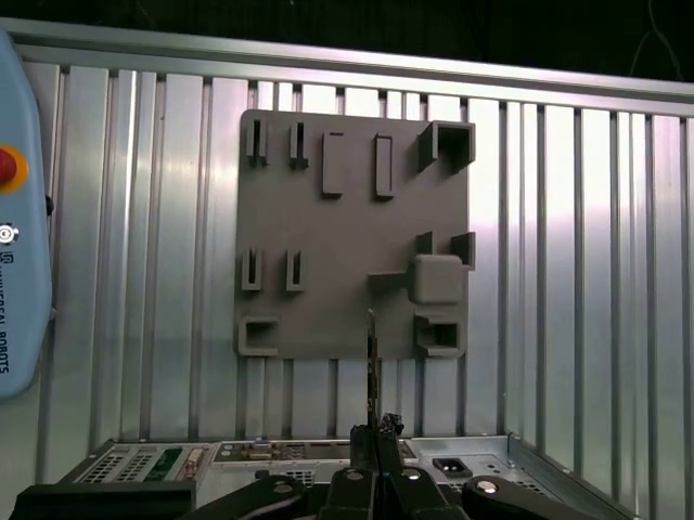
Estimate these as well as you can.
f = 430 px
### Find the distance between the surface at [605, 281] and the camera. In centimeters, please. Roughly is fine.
It's roughly 41 cm from the lens.

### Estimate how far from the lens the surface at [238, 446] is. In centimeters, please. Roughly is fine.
Its depth is about 34 cm.

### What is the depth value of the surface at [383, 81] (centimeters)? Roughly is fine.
Depth: 40 cm.

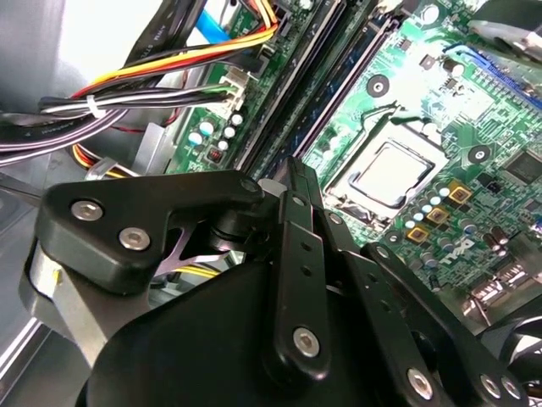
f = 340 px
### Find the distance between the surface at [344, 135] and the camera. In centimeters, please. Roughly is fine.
It's roughly 19 cm from the lens.

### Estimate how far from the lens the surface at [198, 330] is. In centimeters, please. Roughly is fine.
Its depth is about 6 cm.

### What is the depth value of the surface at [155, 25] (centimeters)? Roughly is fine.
Depth: 12 cm.

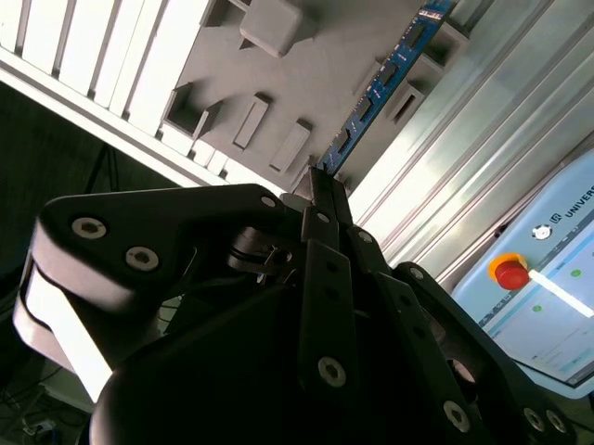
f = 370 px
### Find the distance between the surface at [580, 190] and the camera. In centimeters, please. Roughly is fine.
It's roughly 33 cm from the lens.

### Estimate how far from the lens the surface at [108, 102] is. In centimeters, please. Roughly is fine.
Its depth is about 38 cm.

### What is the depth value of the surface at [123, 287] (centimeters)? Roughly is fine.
Depth: 7 cm.

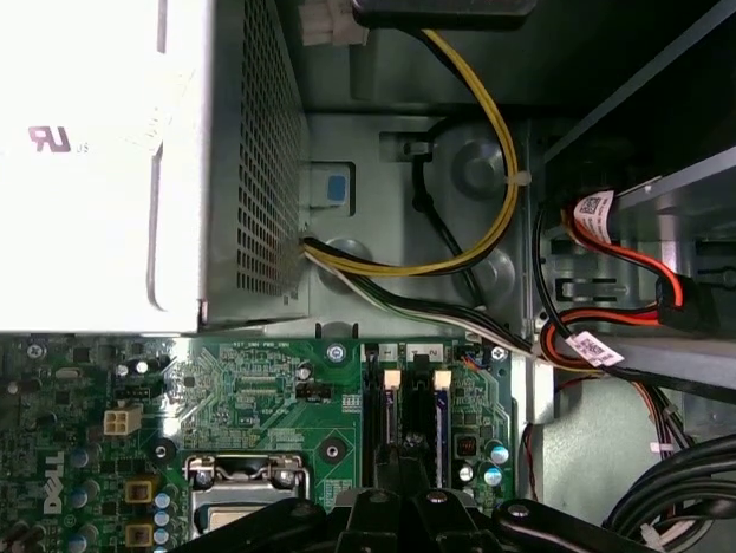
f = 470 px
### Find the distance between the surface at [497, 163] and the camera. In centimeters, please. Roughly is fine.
It's roughly 23 cm from the lens.

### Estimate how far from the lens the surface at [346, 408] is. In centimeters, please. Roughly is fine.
Its depth is about 21 cm.

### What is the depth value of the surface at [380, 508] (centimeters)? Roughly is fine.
Depth: 10 cm.

